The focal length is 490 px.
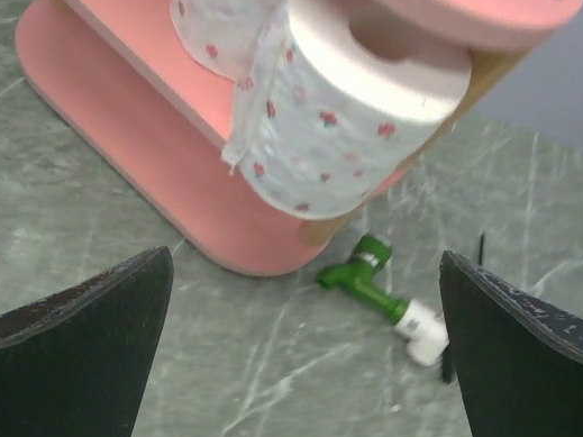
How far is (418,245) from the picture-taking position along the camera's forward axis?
0.589 meters

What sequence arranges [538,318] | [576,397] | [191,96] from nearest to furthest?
[576,397] → [538,318] → [191,96]

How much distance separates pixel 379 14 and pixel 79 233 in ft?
1.119

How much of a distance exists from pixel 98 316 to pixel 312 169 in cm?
17.8

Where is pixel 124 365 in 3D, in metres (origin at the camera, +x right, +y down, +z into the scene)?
(-0.040, 0.035, 0.120)

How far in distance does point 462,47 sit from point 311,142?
103 mm

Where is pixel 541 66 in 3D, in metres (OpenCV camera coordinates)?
(0.349, -0.211, 0.643)

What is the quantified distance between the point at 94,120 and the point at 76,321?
42.8cm

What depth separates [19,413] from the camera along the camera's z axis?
0.081 metres

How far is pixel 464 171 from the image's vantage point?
0.671 m

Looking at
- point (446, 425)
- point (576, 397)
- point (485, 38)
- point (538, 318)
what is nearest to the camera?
point (576, 397)

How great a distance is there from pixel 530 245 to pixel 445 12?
0.551m

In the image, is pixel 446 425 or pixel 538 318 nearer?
pixel 538 318

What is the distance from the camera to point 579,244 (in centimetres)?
69.0

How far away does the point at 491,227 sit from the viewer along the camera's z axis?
0.644 meters

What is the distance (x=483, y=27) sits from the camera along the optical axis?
0.197 meters

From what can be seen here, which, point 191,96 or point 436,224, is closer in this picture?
point 191,96

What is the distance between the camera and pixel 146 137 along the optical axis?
0.492 meters

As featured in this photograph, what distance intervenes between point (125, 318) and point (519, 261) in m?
0.623

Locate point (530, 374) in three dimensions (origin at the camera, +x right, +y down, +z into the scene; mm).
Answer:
(43, 28, 84)

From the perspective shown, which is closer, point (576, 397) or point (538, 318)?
point (576, 397)

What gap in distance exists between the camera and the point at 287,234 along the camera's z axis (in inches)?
19.70

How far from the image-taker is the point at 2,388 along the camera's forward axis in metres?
0.076
